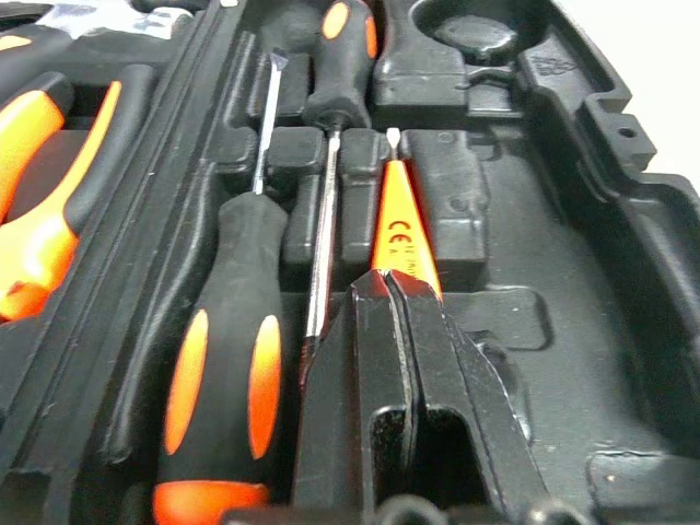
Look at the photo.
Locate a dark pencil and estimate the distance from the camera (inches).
I'd need a view that shows the dark pencil, and this one doesn't.
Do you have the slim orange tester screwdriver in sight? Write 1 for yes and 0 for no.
1
